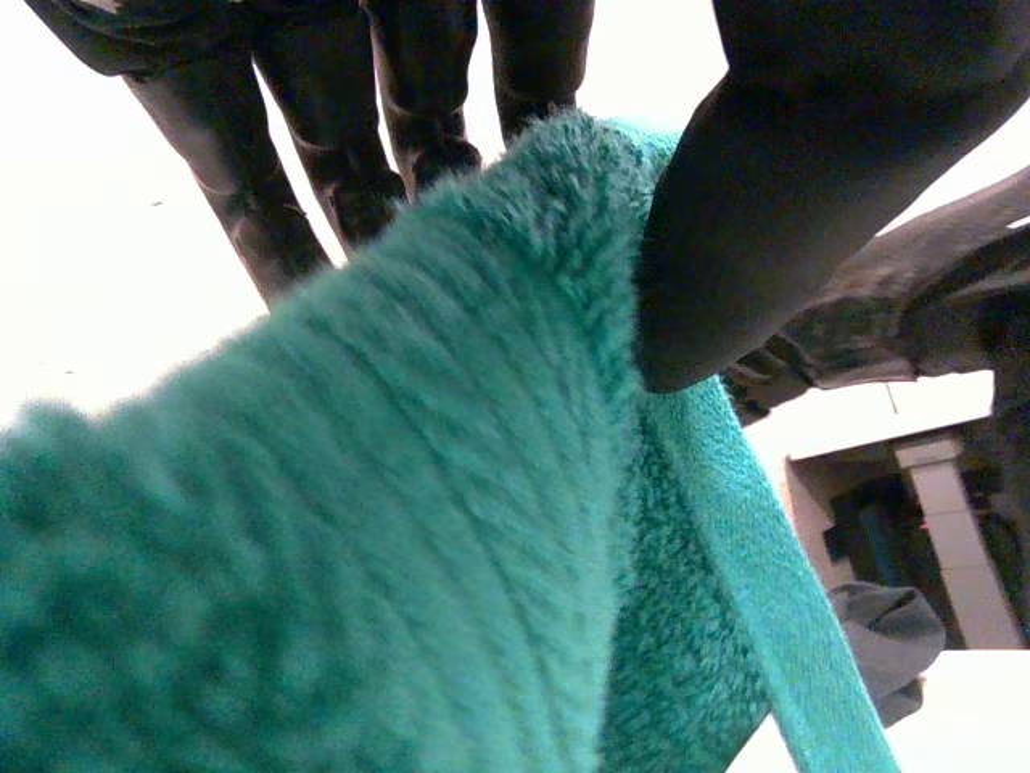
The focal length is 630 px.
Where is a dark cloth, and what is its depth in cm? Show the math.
Position in the image: (892, 627)
Edge pixels: (875, 585), (922, 698)
Span in pixels = √((922 - 875)² + (698 - 585)²) = 122 px
Physical span ≈ 8.6 cm
Depth = focal length × physical span / span in pixels = 630 × 8.6 / 122 = 44.4 cm
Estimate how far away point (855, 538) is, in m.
1.580
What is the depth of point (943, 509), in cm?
134.2
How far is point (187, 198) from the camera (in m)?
0.647
